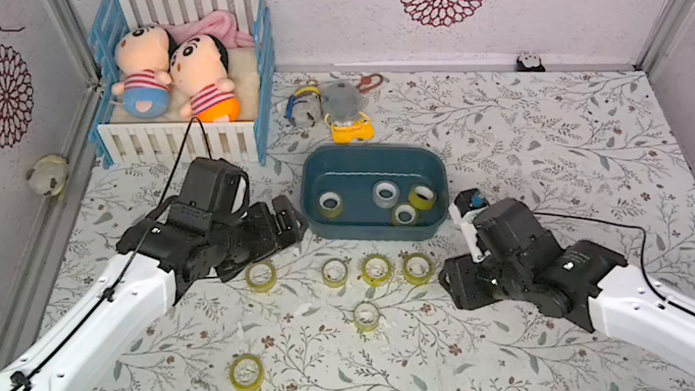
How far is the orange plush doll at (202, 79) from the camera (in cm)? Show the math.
Actual size ≈ 15.7 cm
Opposite edges: (191, 36), (212, 122)
Size in pixels = √((212 - 191)² + (122 - 36)²) = 89 px
Focal length ≈ 590 px
Distance = focal length × actual size / size in pixels = 590 × 15.7 / 89 = 104.1 cm
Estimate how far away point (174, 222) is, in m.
0.648
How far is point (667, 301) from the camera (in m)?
0.531
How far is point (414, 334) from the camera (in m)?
0.889
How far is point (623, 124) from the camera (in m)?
1.156
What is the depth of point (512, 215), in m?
0.649
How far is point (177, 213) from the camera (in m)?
0.647
